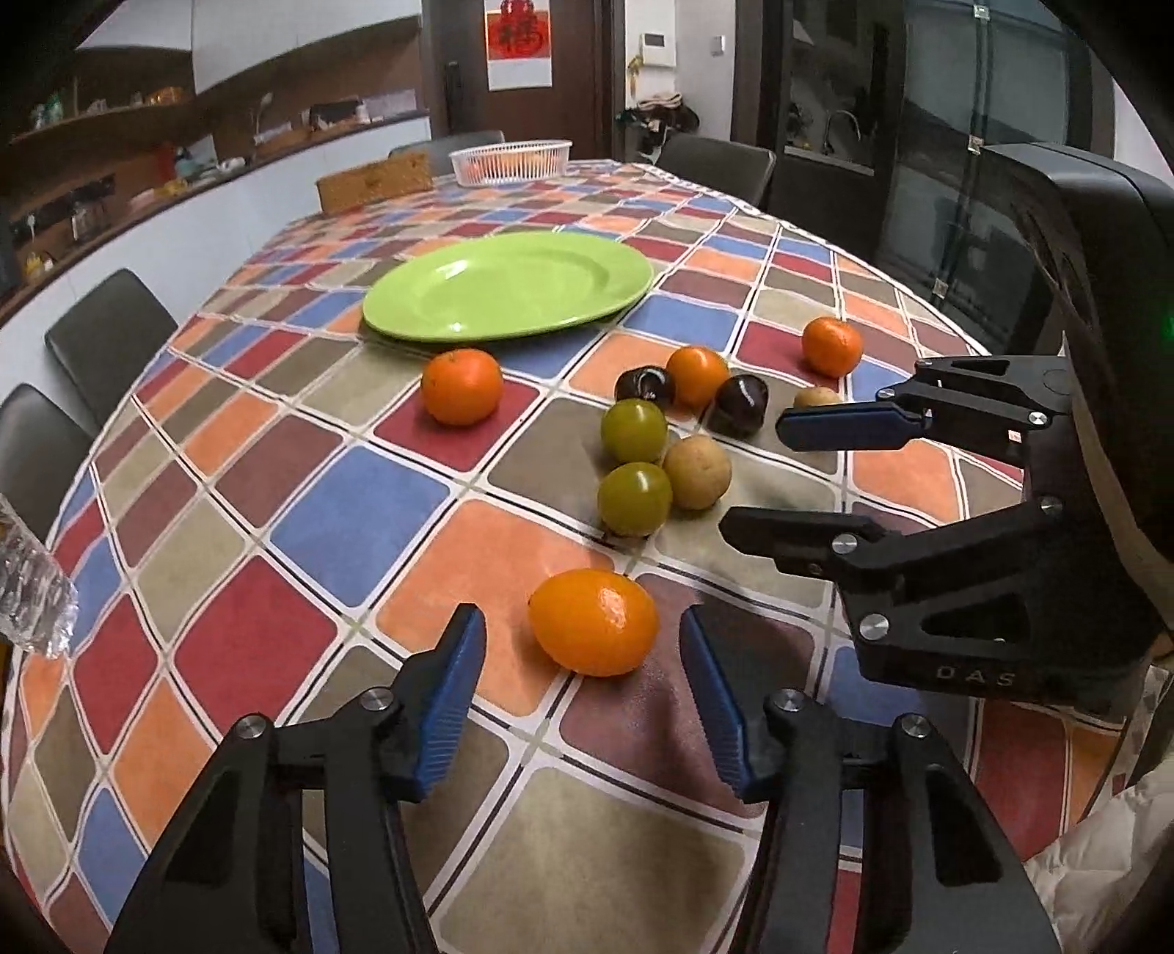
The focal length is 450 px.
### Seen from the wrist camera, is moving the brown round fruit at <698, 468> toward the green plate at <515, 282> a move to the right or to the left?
Left

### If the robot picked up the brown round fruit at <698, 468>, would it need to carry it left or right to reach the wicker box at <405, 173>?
Left

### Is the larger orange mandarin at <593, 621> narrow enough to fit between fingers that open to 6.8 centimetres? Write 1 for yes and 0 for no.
1

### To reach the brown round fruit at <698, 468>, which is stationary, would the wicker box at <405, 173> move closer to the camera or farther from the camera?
Closer

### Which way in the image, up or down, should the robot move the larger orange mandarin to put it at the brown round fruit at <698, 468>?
Up

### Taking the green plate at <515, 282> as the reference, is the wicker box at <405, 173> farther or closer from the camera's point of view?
Farther

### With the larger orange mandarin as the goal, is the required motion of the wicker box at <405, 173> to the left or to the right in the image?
Right

